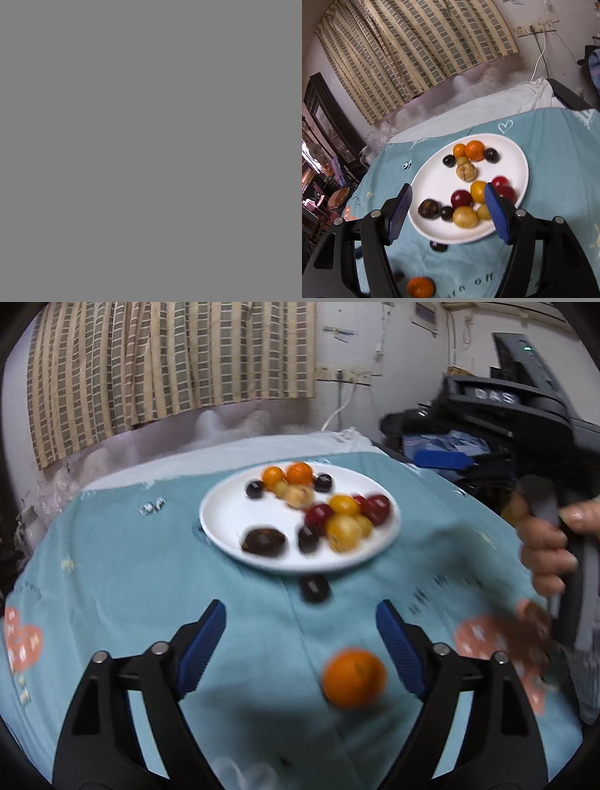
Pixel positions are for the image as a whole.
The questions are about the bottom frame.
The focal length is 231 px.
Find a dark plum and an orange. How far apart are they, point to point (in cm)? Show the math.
Dark plum: pixel (313, 588), depth: about 20.0 cm
Orange: pixel (354, 673), depth: about 12.6 cm
Difference in the image plane: about 4.7 cm
Depth difference = 20.0 - 12.6 = 7.4 cm
Distance = sqrt(difference in the image plane^2 + depth difference^2) = sqrt(4.7^2 + 7.4^2) = 8.8 cm
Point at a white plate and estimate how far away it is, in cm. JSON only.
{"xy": [224, 512], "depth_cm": 30.3}
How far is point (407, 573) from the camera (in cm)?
22.8
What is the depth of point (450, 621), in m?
0.177
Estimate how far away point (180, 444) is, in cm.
92.0
